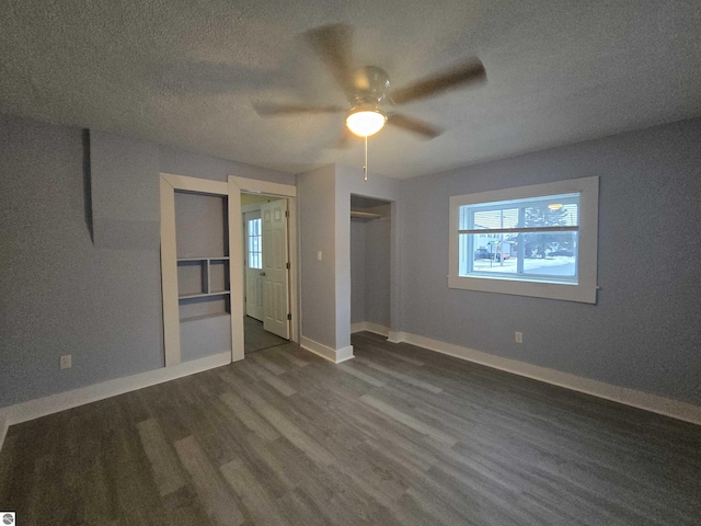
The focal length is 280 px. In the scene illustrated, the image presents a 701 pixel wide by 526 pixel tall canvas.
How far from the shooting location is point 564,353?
2.83m

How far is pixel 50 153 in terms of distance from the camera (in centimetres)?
232

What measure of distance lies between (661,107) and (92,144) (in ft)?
14.7

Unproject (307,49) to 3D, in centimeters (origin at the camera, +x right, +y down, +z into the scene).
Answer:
(-22, -110, 146)

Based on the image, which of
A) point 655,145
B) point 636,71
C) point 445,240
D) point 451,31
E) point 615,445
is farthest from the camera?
point 445,240

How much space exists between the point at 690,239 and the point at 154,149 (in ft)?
15.4

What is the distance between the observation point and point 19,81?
5.61 ft

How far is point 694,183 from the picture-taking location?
2223 mm

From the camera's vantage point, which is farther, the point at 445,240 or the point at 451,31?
the point at 445,240

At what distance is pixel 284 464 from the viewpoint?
5.96 ft

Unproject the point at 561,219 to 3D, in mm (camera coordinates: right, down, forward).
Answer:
(2160, -443, 2895)

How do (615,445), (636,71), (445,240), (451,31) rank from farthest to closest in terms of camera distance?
1. (445,240)
2. (615,445)
3. (636,71)
4. (451,31)

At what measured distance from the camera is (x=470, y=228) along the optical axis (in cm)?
359

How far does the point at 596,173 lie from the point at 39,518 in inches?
180

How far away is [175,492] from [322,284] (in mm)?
2357

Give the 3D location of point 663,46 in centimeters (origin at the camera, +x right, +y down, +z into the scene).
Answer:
(157, -108, 142)

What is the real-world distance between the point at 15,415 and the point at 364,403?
2769 millimetres

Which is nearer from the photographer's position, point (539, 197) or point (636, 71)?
point (636, 71)

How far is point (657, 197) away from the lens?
2.36 m

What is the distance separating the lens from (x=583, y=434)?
2.11 metres

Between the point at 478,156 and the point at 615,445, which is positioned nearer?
the point at 615,445

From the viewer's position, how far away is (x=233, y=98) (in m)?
1.90

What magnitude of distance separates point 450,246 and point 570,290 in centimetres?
132
